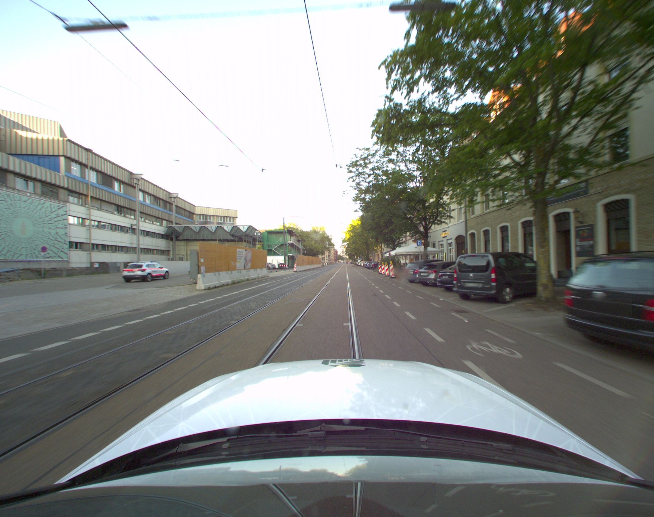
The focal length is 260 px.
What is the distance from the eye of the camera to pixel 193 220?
66752mm

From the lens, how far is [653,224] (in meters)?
8.45

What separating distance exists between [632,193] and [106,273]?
45.8 meters

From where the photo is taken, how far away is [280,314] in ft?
25.4

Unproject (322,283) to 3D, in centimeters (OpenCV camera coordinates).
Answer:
(-30, 178, 1909)

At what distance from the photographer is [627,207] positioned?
370 inches

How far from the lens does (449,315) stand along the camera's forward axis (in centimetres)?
732

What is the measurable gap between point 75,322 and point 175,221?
54.6 meters

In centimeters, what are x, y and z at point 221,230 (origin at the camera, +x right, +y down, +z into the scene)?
(-2074, -542, 5268)

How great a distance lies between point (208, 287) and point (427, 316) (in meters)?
14.7

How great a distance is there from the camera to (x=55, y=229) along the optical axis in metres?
29.9

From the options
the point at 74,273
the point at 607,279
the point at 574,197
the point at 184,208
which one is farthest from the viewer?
the point at 184,208

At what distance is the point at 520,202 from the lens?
863cm

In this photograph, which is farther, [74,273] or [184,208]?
[184,208]

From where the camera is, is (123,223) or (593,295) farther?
(123,223)

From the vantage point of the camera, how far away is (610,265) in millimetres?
3935

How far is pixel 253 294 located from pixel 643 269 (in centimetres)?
1290

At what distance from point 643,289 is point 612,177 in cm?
1011

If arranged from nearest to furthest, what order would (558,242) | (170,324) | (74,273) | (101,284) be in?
1. (170,324)
2. (558,242)
3. (101,284)
4. (74,273)

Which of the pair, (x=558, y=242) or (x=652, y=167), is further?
(x=558, y=242)

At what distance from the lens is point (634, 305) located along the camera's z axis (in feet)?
11.5

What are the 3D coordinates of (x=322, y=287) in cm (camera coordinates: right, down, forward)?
(-20, 175, 1568)

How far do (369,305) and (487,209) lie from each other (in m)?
16.1
